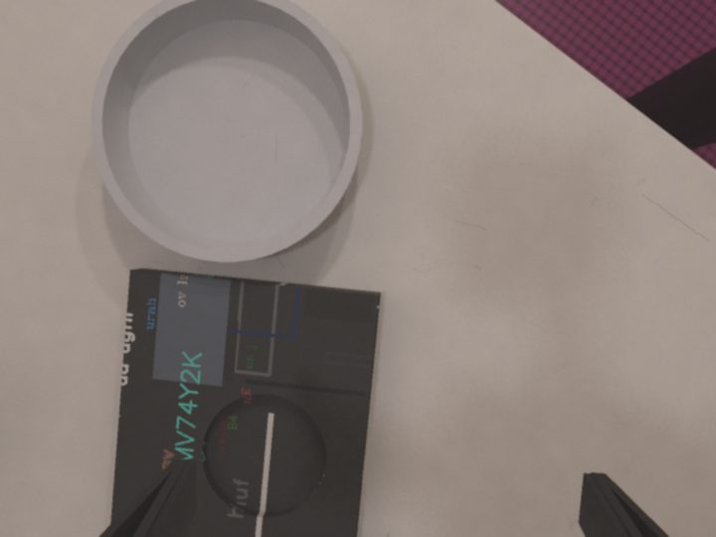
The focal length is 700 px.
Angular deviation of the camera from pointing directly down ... 5°
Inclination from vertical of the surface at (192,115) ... 90°
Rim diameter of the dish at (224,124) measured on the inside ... 7 cm
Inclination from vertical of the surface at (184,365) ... 90°
